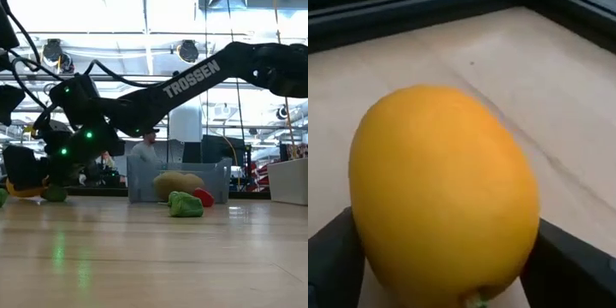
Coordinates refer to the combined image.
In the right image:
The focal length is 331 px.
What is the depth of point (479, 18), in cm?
27.4
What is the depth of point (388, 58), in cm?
22.6
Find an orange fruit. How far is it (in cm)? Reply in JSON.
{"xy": [444, 195], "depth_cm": 7.5}
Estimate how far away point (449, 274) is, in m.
0.07
